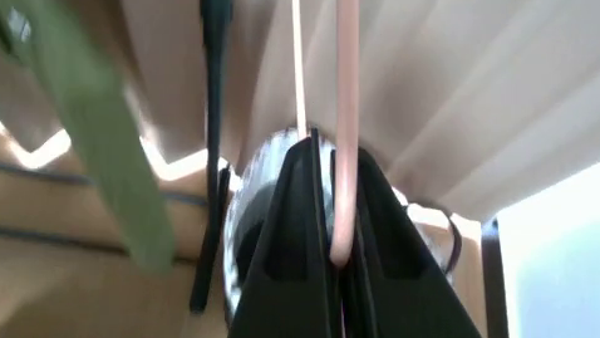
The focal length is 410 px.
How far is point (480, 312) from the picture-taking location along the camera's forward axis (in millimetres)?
1128

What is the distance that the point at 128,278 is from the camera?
0.96 m

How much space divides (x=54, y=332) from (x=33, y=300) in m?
0.09

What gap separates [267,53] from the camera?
2.343ft

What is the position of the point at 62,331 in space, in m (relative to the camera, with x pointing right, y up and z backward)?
(-0.525, -0.358, -0.889)

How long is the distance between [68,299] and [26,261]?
13.2 cm

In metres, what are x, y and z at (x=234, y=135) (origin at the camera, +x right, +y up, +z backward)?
(-0.158, 0.082, -0.987)

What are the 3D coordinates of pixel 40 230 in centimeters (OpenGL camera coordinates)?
(-61.3, -14.6, -95.5)

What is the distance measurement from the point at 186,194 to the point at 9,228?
16.15 inches

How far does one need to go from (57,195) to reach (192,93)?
1.538 ft

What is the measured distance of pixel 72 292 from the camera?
0.92 m

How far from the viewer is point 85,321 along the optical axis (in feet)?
2.97

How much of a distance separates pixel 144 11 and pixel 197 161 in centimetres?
54.5

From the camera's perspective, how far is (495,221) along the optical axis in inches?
46.39

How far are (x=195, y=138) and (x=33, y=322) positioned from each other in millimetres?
540

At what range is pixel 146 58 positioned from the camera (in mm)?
713

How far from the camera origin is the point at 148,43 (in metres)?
0.68

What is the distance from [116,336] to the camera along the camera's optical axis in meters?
0.91
